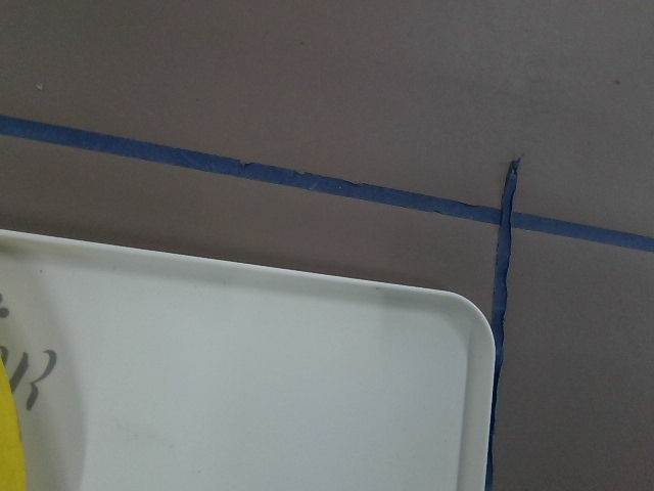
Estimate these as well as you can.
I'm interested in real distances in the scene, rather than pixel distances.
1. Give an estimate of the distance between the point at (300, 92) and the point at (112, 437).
211 millimeters
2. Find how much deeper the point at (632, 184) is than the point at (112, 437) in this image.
87 millimeters
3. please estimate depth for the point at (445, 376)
279 millimeters
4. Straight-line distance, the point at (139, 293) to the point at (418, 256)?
158 millimeters
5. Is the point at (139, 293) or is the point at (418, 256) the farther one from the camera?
the point at (418, 256)
